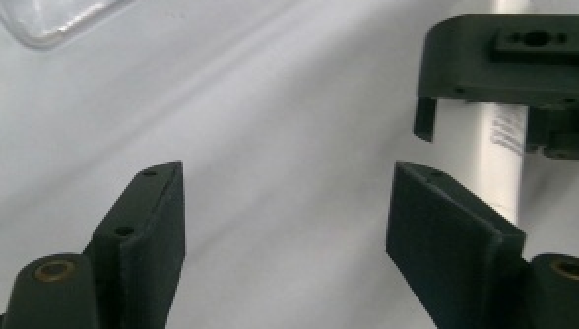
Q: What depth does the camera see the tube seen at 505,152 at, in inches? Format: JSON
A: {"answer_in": 4.9}
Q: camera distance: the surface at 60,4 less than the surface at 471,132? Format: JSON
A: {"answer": false}
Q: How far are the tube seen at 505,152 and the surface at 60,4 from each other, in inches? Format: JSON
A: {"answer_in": 6.1}
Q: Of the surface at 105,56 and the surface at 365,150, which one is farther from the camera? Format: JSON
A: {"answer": "surface at 365,150"}
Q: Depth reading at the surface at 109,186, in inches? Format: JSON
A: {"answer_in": 5.7}
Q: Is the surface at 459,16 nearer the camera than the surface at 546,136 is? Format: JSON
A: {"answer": true}
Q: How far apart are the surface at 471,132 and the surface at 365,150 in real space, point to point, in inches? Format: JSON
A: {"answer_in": 2.5}
